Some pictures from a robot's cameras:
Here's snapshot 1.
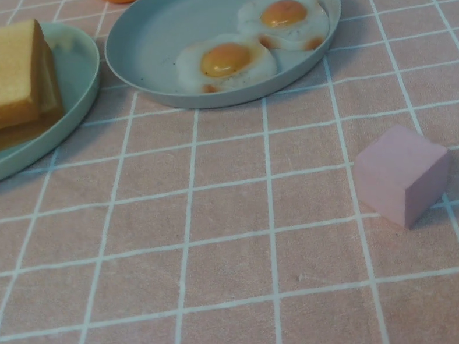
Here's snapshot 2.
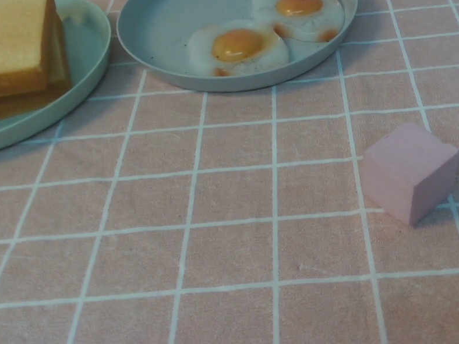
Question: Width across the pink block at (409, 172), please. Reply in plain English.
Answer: Measured across, the pink block at (409, 172) comes to 4.9 cm.

